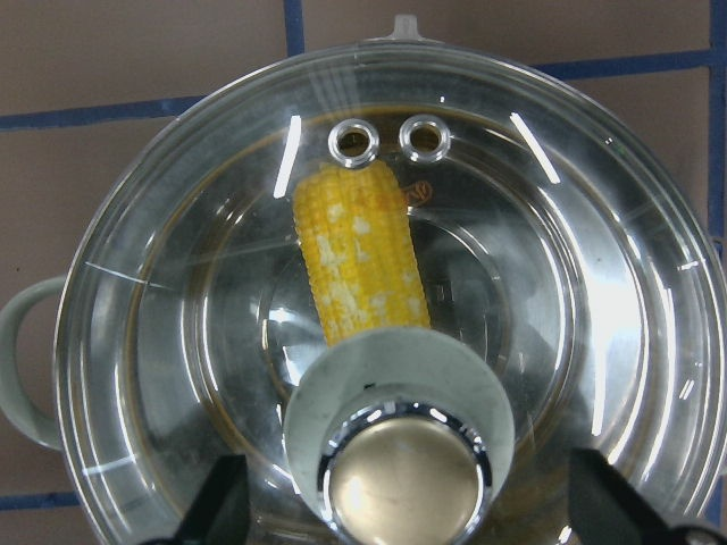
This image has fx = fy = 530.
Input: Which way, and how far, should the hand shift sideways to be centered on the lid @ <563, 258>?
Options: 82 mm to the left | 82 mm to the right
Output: 82 mm to the right
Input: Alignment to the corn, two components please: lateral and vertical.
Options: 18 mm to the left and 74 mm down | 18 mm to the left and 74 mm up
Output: 18 mm to the left and 74 mm up
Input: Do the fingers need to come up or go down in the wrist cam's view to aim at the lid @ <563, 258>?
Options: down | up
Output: up
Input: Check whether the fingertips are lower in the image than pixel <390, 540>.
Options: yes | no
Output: no
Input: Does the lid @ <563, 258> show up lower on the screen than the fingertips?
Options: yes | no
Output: no
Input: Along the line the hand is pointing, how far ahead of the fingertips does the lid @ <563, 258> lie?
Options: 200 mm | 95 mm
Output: 95 mm
